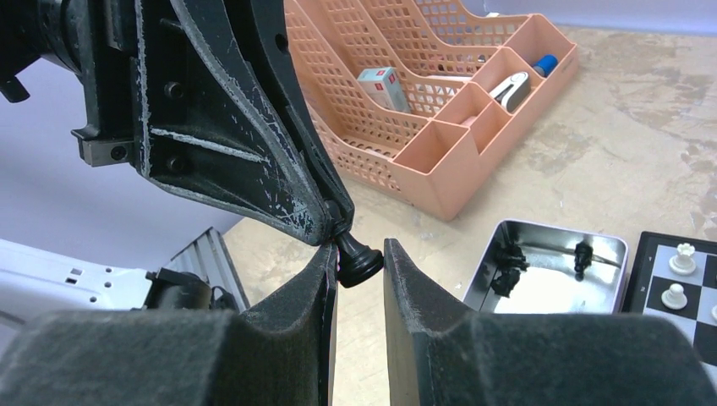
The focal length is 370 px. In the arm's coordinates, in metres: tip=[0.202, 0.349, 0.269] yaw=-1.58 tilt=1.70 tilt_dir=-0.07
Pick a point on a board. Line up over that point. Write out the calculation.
Board: pixel (653, 277)
Spot straight below the gripper: (361, 246)
Gap right in the picture ≈ 0.161 m
Gap up in the picture ≈ 0.089 m (as if seen from straight overhead; perspective puts the point's pixel below the landing spot)
Picture right, in the arm's axes = (cos(yaw), sin(yaw)) = (cos(-1.58), sin(-1.58)) = (-0.009, -1.000)
Picture up, in the arm's axes = (-sin(yaw), cos(yaw)) = (1.000, -0.009)
Move = gap right * picture right + gap up * picture up = 0.161 * (-0.009, -1.000) + 0.089 * (1.000, -0.009) = (0.088, -0.162) m
Target = tip + move = (0.202, 0.349) + (0.088, -0.162) = (0.290, 0.187) m
Distance to move = sqrt(0.088^2 + (-0.162)^2) = 0.184 m
Lined up to begin with (within 0.02 m)? 0.184 >= 0.02, so no
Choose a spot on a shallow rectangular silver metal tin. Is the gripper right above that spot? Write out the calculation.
Shallow rectangular silver metal tin: pixel (549, 292)
Spot straight below the gripper: (361, 246)
Gap right in the picture ≈ 0.079 m
Gap up in the picture ≈ 0.107 m (as if seen from straight overhead; perspective puts the point's pixel below the landing spot)
Picture right, in the arm's axes = (cos(yaw), sin(yaw)) = (cos(-1.58), sin(-1.58)) = (-0.009, -1.000)
Picture up, in the arm's axes = (-sin(yaw), cos(yaw)) = (1.000, -0.009)
Move = gap right * picture right + gap up * picture up = 0.079 * (-0.009, -1.000) + 0.107 * (1.000, -0.009) = (0.106, -0.080) m
Target = tip + move = (0.202, 0.349) + (0.106, -0.080) = (0.308, 0.269) m
Distance to move = sqrt(0.106^2 + (-0.080)^2) = 0.133 m
Lined up (within 0.02 m)? 0.133 >= 0.02, so no
